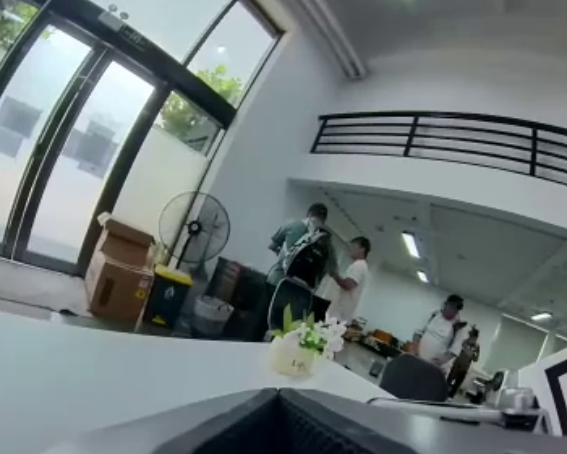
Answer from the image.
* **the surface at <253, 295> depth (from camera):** 273 cm.
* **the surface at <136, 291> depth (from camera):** 192 cm.
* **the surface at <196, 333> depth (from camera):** 211 cm.
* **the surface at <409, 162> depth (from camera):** 273 cm.
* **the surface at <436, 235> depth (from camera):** 379 cm.
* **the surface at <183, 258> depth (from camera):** 259 cm.
